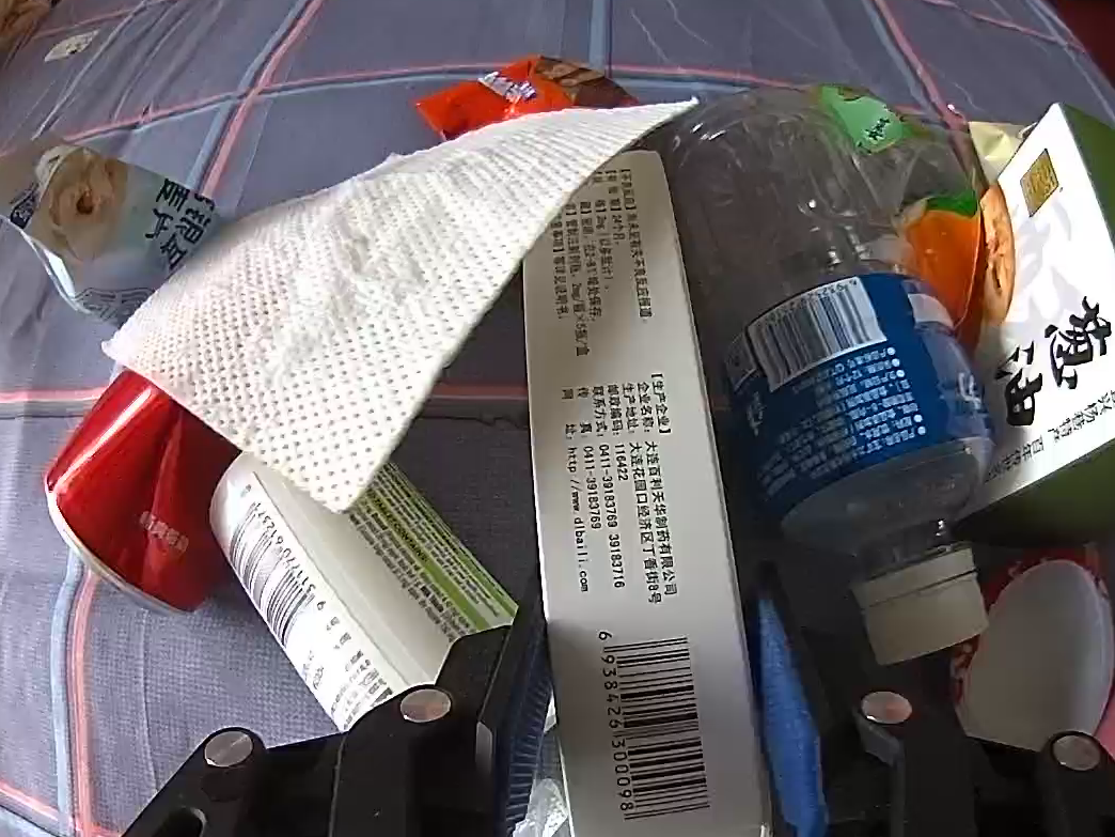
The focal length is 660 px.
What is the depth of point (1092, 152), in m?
0.125
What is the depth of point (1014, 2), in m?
0.374
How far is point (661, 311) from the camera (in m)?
0.125
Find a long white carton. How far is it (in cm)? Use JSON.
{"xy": [631, 497], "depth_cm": 11.1}
